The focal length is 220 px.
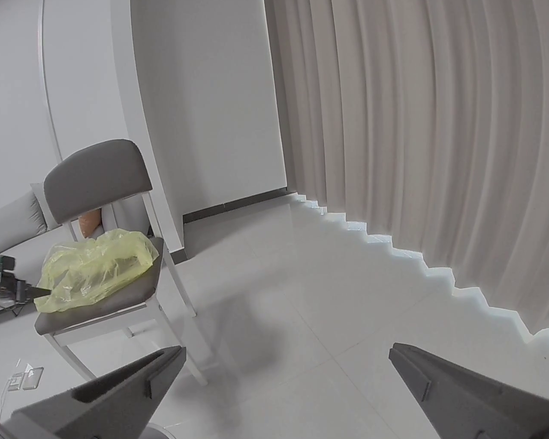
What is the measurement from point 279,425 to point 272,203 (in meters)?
1.912

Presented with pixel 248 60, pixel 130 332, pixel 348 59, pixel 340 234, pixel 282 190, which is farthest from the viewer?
pixel 282 190

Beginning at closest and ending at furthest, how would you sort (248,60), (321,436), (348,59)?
(321,436)
(348,59)
(248,60)

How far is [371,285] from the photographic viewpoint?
960mm

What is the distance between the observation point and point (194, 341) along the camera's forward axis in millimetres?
813

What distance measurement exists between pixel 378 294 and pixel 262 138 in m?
1.749

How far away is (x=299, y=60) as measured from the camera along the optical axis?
1.539 m

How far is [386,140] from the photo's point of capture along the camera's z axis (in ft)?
3.533

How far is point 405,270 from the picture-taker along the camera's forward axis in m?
1.004

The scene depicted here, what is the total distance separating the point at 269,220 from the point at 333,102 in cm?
101.9

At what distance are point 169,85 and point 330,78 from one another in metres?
1.300

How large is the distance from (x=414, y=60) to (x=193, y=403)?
1.579 metres

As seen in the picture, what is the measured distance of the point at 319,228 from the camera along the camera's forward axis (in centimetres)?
160.1

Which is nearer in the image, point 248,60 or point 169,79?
point 169,79

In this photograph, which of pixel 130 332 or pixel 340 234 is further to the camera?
pixel 340 234

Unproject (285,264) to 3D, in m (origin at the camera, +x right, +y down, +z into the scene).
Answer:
(0.058, 0.254, 1.234)

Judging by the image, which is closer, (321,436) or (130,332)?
(321,436)

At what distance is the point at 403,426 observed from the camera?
0.394 m

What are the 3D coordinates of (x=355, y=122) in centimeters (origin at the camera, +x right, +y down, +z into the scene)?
(48.4, -59.4, 125.5)

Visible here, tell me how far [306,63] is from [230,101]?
77.2 centimetres

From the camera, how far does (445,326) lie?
2.138ft

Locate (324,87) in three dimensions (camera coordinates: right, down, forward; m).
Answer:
(0.326, -0.892, 1.368)

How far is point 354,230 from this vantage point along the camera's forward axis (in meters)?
1.495
